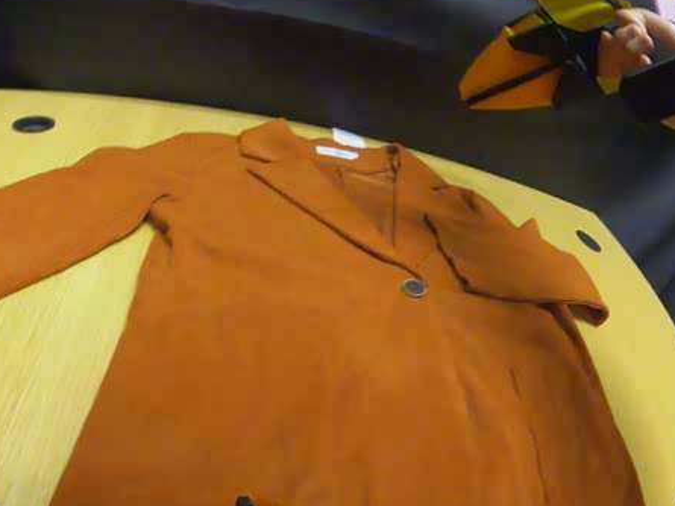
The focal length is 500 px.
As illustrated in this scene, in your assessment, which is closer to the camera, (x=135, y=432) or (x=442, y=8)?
(x=135, y=432)

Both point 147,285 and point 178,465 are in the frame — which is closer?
point 178,465

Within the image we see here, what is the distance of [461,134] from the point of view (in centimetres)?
72.8

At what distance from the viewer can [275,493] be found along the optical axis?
22.6 cm

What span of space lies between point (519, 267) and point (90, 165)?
1.539 ft

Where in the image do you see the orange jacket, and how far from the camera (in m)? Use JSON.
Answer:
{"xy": [354, 411], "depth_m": 0.291}

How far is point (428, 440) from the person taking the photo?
29.2 cm

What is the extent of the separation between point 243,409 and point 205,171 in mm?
309

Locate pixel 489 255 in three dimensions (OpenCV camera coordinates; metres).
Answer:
(0.170, -0.002, 0.519)

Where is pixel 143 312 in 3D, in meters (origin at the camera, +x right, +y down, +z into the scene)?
(-0.128, 0.045, 0.299)

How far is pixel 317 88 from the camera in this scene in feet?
2.100

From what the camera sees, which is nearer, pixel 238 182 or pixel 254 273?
pixel 254 273

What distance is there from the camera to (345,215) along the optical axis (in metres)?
0.485

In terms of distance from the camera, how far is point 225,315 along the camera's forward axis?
1.058ft

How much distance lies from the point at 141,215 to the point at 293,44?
354 millimetres

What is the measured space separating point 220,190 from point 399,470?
32.8 centimetres

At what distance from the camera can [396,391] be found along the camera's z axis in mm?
317

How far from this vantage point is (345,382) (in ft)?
1.011
